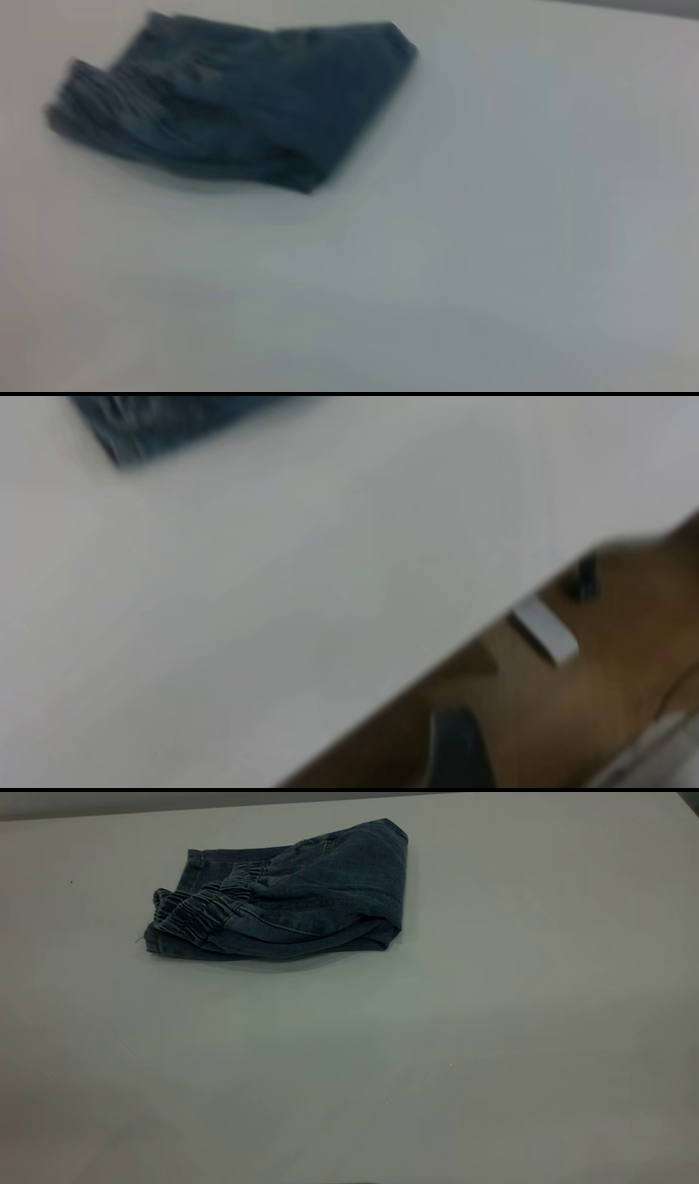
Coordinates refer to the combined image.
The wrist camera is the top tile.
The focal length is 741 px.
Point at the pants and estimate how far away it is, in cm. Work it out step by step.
Location: (232, 102)
Opposite edges: (56, 96), (381, 109)
Apparent size = √((381 − 56)² + (109 − 96)²) = 325 px
Actual size ≈ 28.9 cm
Distance from the camera = focal length × actual size ÷ apparent size = 741 × 28.9 ÷ 325 = 65.9 cm
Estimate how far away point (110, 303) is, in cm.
56.0
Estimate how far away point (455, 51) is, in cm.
71.5
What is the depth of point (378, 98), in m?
0.669
